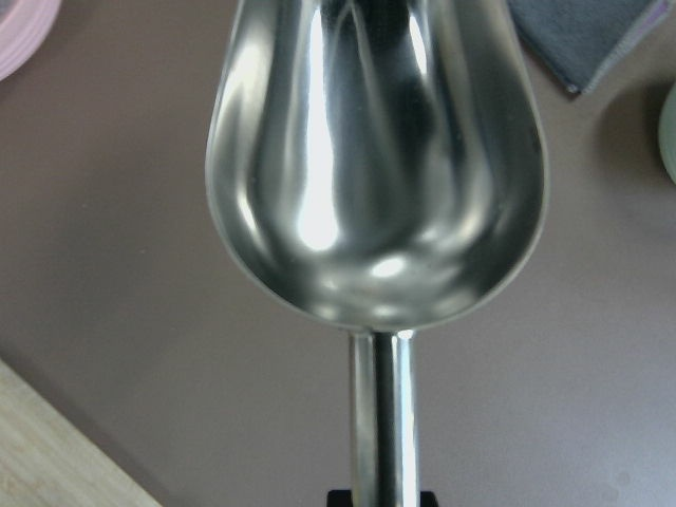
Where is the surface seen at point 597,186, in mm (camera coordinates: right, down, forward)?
(198, -50, 374)

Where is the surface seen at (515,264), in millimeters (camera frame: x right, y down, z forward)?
(47, 3, 131)

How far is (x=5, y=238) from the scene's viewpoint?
31.3 cm

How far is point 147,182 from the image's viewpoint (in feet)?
1.067

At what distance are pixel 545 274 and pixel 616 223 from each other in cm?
7.1

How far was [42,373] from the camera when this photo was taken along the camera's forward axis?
1.036 ft

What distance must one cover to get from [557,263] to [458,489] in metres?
0.183

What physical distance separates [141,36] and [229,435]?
0.275 m

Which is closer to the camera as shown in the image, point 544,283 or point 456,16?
point 456,16

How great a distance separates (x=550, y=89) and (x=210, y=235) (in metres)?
0.273

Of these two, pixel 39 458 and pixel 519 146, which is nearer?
pixel 519 146

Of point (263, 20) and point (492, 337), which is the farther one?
point (492, 337)

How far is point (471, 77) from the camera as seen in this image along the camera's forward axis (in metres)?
0.142

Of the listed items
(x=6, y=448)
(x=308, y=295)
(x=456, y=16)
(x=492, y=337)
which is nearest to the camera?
(x=308, y=295)

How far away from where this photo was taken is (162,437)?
1.071 ft

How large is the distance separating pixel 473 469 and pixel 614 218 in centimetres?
21.8

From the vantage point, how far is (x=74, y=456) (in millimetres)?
304

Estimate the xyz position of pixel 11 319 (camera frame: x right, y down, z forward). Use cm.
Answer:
(-21.1, 4.3, 31.3)

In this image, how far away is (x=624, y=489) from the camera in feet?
1.237

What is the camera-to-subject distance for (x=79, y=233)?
319mm

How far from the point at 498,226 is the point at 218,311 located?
242 millimetres

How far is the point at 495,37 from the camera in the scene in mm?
198

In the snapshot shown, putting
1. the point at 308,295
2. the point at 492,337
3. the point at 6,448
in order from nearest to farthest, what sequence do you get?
the point at 308,295
the point at 6,448
the point at 492,337
